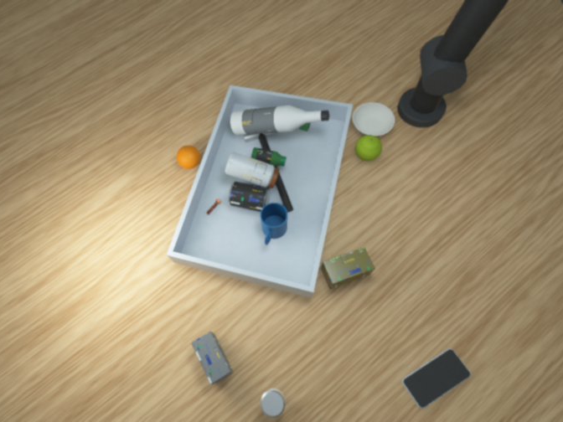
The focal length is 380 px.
What's the z-distance of the jar at (x=251, y=170) from the camera?
approximately 1.058 meters

The box at (x=212, y=357) — depth?
approximately 0.894 meters

what depth is the bowl at (x=373, y=119) at
approximately 1.252 meters

Can you estimate how far the box at (x=212, y=357) is from the bowl at (x=373, y=119)?
approximately 0.875 meters

How far is the spot at pixel (x=193, y=264) to the jar at (x=251, y=170)?
approximately 0.308 meters

